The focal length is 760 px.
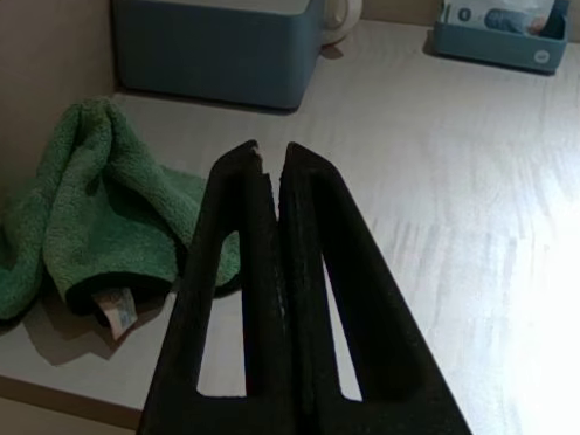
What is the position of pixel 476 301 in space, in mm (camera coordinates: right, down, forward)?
(113, 51, 484)

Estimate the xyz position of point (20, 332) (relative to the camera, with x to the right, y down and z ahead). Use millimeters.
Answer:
(-158, 67, 429)

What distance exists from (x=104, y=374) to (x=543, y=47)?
507mm

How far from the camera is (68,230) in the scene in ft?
1.36

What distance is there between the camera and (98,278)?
0.40m

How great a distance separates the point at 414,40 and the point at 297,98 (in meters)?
0.19

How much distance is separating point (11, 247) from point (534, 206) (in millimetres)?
366

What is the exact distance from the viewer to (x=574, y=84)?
714mm

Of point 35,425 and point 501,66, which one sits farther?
point 501,66

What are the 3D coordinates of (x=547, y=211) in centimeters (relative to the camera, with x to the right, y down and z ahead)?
(18.1, -0.5, 56.2)

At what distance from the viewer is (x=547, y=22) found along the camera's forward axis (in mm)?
734

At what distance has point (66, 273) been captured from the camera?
1.305ft

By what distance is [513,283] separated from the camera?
500 mm

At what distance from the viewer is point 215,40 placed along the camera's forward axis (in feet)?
2.00

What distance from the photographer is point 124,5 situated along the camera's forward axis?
23.78 inches

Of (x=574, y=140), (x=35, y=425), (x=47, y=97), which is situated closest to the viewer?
(x=35, y=425)

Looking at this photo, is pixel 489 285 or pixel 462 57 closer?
pixel 489 285

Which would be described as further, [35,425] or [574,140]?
[574,140]

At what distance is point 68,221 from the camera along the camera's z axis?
41.9cm

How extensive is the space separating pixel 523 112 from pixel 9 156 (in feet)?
1.40

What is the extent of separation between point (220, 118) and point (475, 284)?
0.834ft

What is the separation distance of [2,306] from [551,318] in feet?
1.07

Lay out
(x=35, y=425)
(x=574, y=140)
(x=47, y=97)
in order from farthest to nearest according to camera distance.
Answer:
(x=574, y=140)
(x=47, y=97)
(x=35, y=425)
